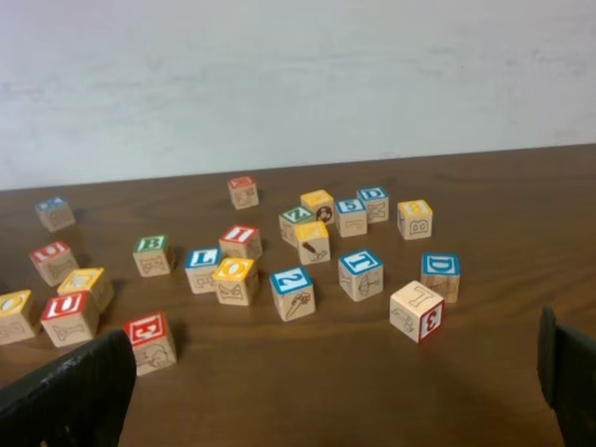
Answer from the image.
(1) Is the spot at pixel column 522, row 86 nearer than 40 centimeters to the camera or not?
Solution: No
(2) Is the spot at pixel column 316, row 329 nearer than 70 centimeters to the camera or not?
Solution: Yes
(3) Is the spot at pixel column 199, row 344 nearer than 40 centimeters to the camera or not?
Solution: Yes
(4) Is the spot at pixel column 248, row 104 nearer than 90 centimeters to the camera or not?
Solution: Yes
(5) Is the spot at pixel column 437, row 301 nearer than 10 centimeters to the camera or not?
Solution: No
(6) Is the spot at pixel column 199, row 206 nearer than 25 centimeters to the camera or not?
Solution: No
